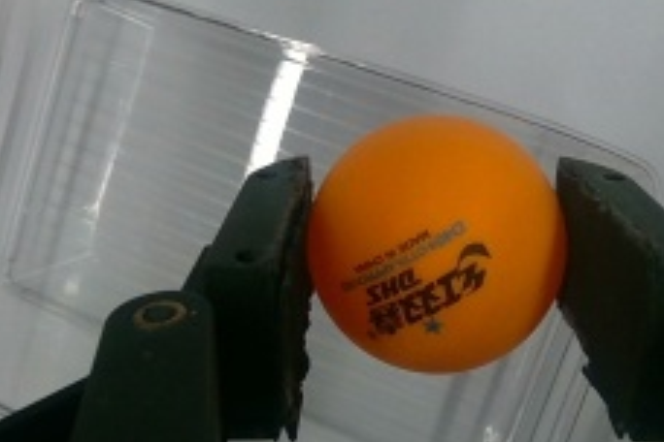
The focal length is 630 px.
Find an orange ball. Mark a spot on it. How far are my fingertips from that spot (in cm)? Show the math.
Where the fingertips would meet: at (432, 210), depth ≈ 11.4 cm
Orange ball: at (435, 239), depth ≈ 7.4 cm
Ahead = object depth - fingertip depth = 7.4 - 11.4 = -4.0 cm
Right of the fingertips ≈ -0.3 cm
Down from the fingertips ≈ 0.1 cm
Straight-line distance = √(ahead² + right² + down²) = √((-4.0)² + (-0.3)² + 0.1²) = 4.0 cm
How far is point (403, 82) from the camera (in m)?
0.27
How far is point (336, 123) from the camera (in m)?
0.28
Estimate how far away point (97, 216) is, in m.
0.30
